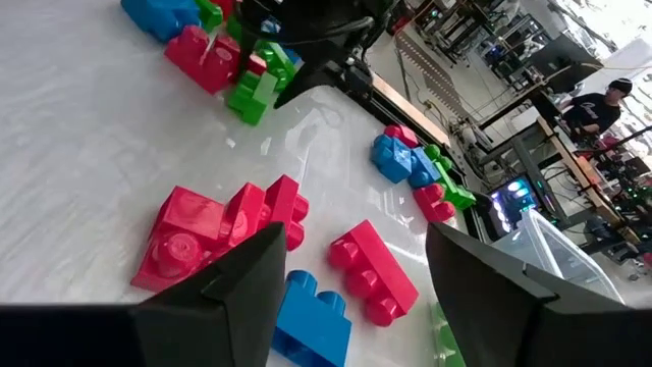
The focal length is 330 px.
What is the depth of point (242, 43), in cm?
33.2
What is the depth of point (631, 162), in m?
3.16
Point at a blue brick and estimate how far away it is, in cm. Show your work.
Location: (390, 152)
Edge pixels: (375, 140), (408, 174)
Span in pixels = √((408 − 375)² + (174 − 140)²) = 47 px
True span ≈ 7.4 cm
Depth = focal length × true span ÷ span in pixels = 330 × 7.4 ÷ 47 = 52.0 cm
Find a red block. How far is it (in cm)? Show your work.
Location: (377, 280)
Edge pixels: (344, 235), (400, 316)
Span in pixels = √((400 − 344)² + (316 − 235)²) = 98 px
True span ≈ 9.4 cm
Depth = focal length × true span ÷ span in pixels = 330 × 9.4 ÷ 98 = 31.7 cm
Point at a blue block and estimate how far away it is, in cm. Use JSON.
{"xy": [161, 16], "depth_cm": 33.3}
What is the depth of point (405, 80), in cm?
353.7
